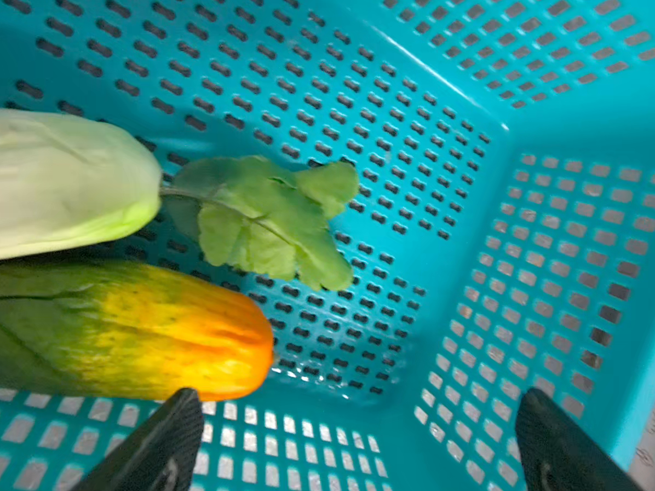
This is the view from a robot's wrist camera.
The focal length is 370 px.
Input: Which sideways direction, right or left, would bring the gripper nearer to the green leaf located at <257, 229> as the camera sees it?
Output: left
Input: Does the teal lattice basket located at <490, 41> come after or before the image centre in a right-to-left scan?
Output: before
Input: For someone behind the camera facing the same way, is the teal lattice basket located at <490, 41> on their right-hand side?
Output: yes
